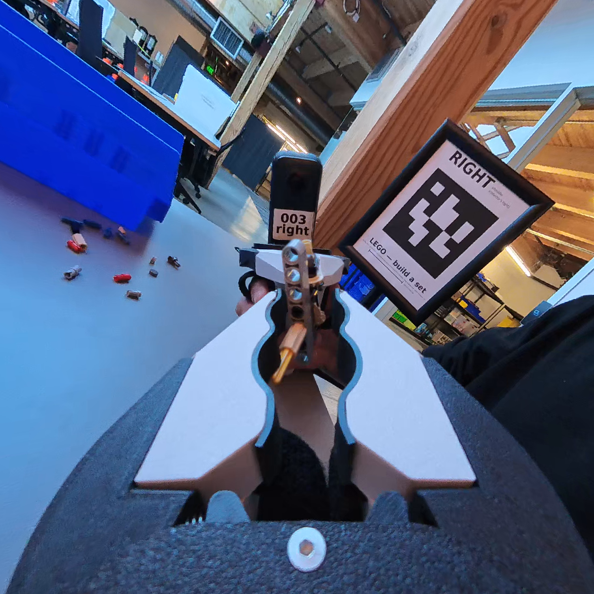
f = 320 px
For this image, determine the depth of the surface at (165, 285).

32 cm.

For this image, determine the depth of the surface at (4, 312).

18 cm.

For this image, determine the depth of the surface at (557, 70).

217 cm.

For this image, determine the depth of the surface at (30, 334).

18 cm.

For this image, determine the depth of the surface at (232, 238).

64 cm.

For this image, determine the depth of the surface at (154, 124).

50 cm.

What's the camera depth reading for the surface at (455, 193)?

61 cm.

